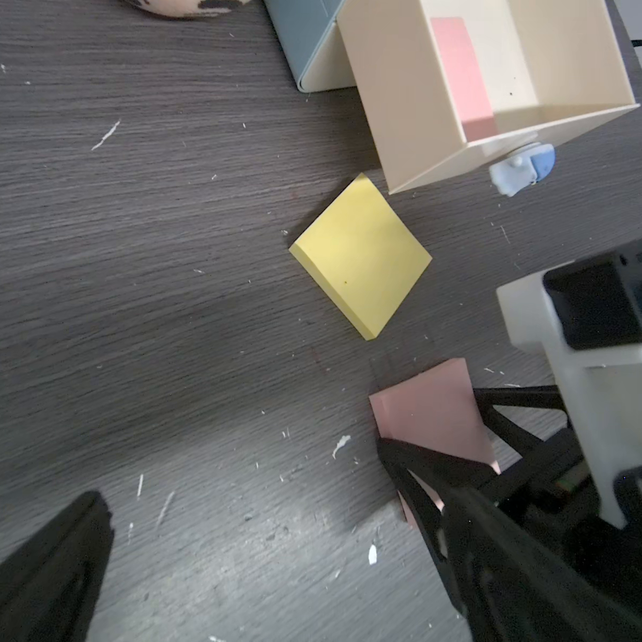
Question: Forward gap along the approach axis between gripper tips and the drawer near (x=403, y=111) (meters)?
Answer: Around 0.139 meters.

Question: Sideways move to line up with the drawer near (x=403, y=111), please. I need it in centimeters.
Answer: 6.7 centimeters to the right.

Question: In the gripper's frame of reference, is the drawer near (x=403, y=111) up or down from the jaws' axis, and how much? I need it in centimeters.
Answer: 9.0 centimeters up.

